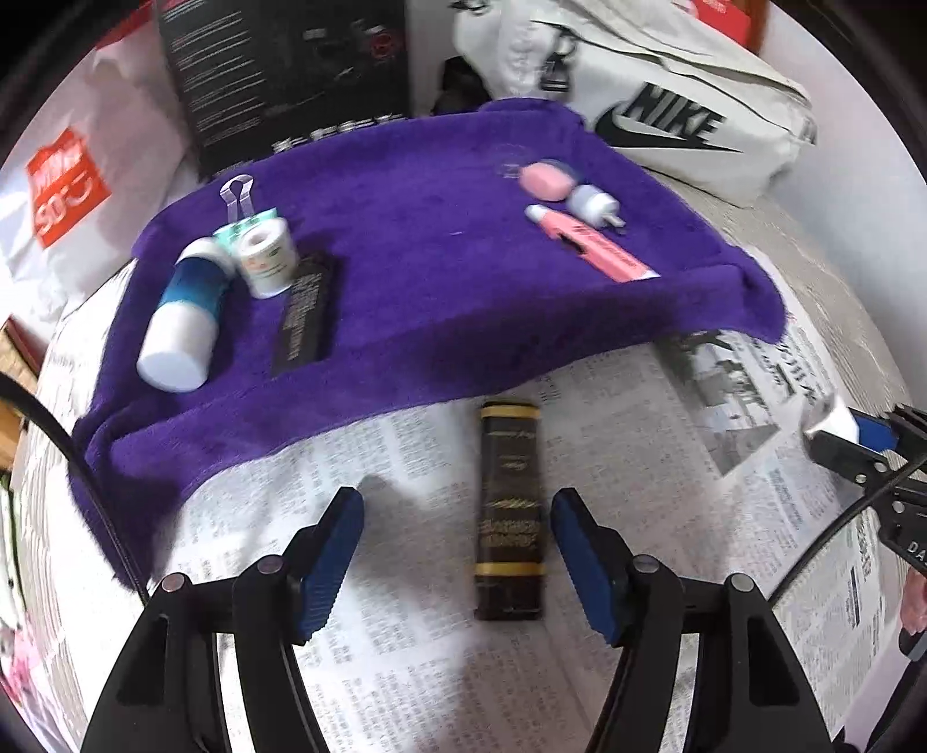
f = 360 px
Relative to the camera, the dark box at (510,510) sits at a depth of 11.5 cm.
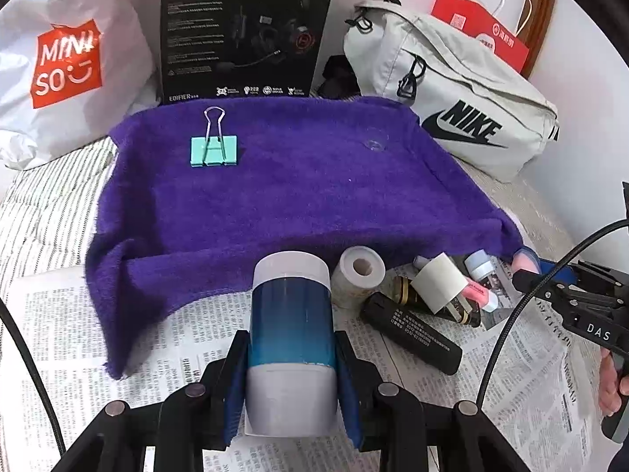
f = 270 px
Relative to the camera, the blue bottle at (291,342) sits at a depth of 9.2 cm.
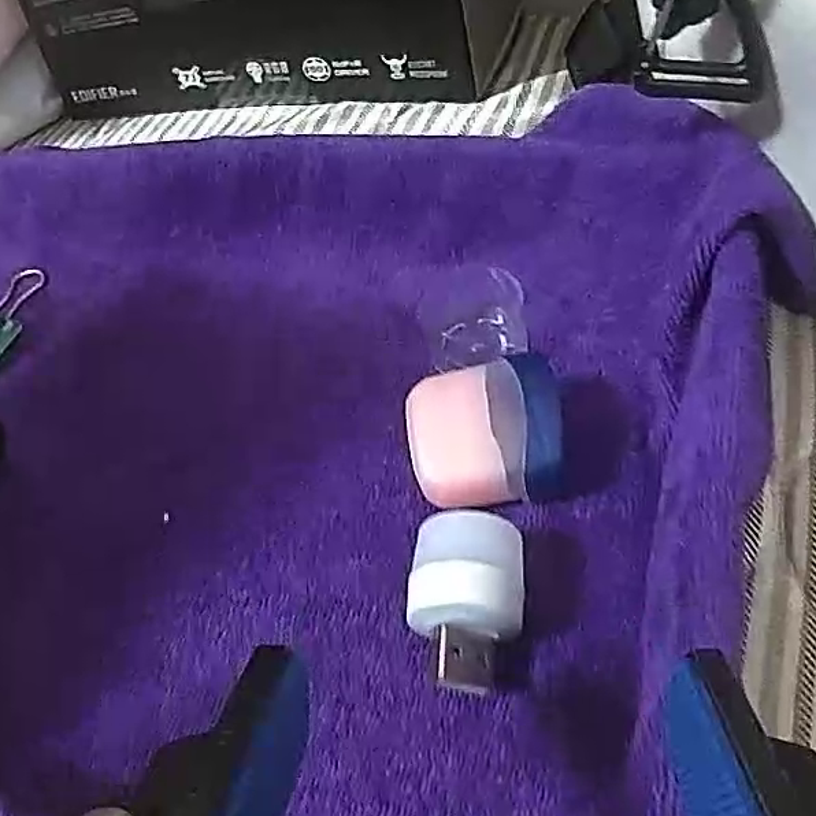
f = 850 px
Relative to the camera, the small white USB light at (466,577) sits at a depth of 16.0 cm.
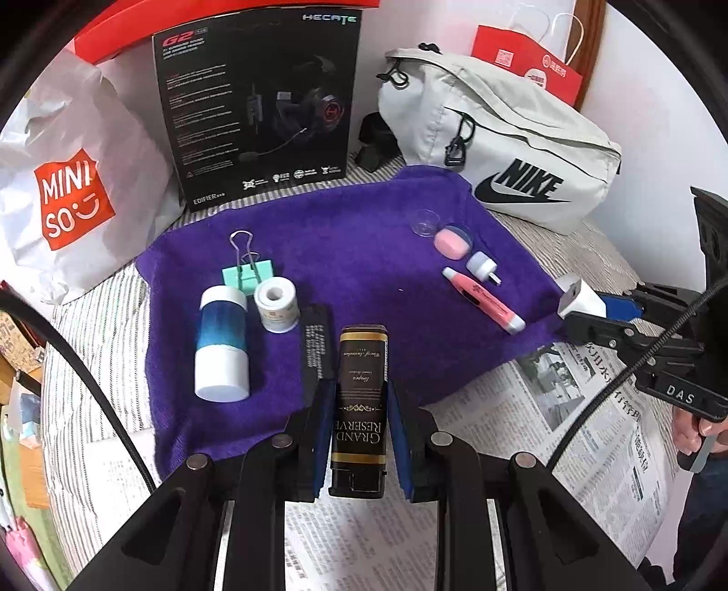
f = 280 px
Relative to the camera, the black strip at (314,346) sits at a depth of 18.8 cm.
